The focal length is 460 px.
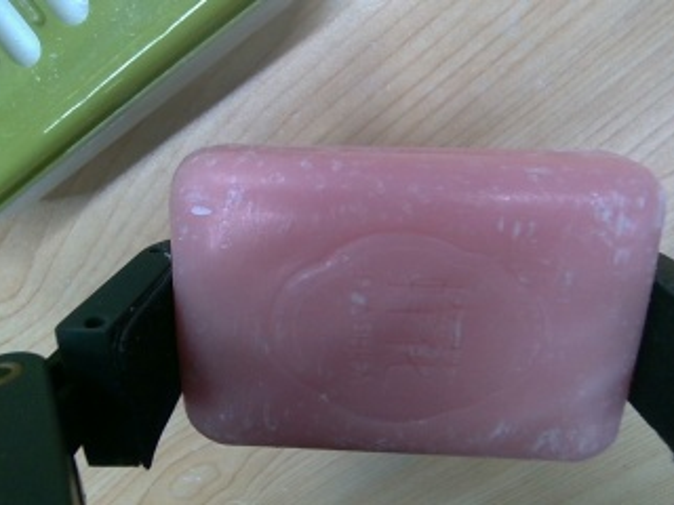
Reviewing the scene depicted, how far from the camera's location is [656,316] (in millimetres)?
74

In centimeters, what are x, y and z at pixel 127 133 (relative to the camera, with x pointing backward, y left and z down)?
(-13.6, 6.2, -3.5)

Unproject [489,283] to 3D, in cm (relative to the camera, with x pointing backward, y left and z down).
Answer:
(-6.8, -2.3, 0.5)

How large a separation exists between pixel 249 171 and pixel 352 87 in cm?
7.2

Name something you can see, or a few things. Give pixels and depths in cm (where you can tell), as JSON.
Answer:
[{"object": "green soap dish", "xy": [55, 95]}, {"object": "pink soap bar", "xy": [413, 301], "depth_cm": 7.0}]

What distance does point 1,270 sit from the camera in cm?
15.4

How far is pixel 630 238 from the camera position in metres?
0.065

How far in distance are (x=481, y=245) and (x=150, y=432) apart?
60 mm

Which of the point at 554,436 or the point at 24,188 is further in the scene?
the point at 24,188

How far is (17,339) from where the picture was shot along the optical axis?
6.42 inches

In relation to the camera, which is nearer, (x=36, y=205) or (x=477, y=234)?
(x=477, y=234)

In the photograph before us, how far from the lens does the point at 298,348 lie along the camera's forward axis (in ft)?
0.242

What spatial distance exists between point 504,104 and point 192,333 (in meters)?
0.104

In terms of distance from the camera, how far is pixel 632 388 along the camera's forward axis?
80 mm

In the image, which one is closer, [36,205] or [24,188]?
[24,188]

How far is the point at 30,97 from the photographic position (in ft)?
0.396

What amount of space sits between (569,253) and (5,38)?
0.139 metres

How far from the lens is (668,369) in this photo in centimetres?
7.1
